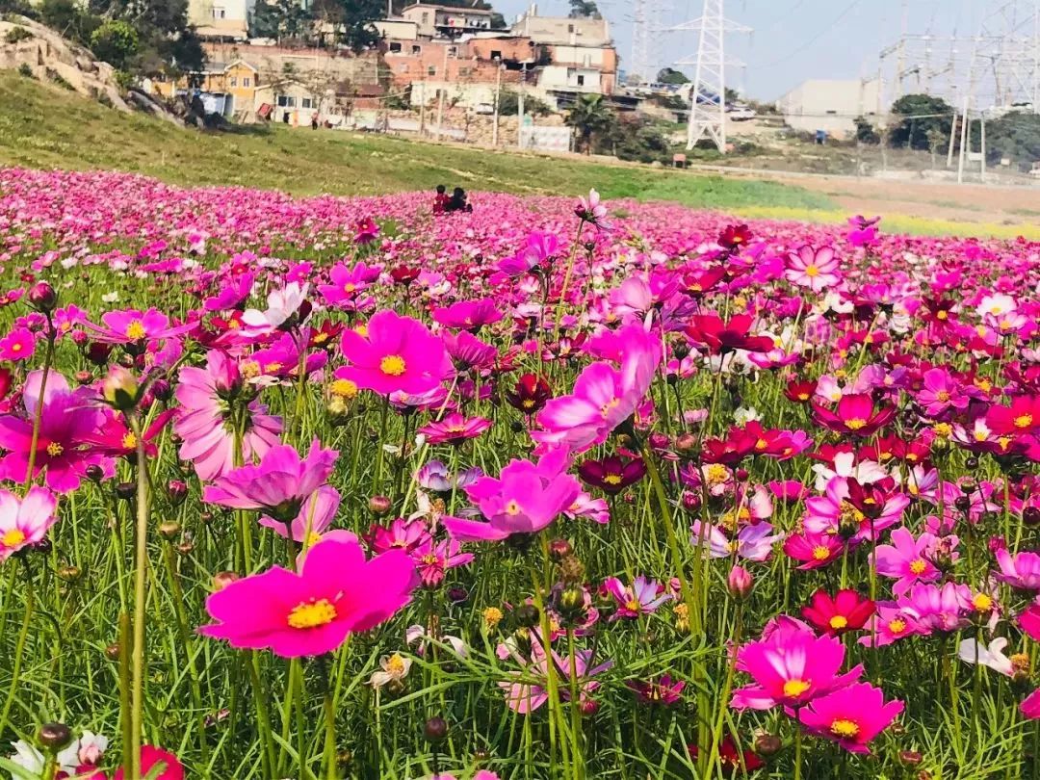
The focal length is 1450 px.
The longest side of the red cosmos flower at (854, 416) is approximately 0.2 feet.
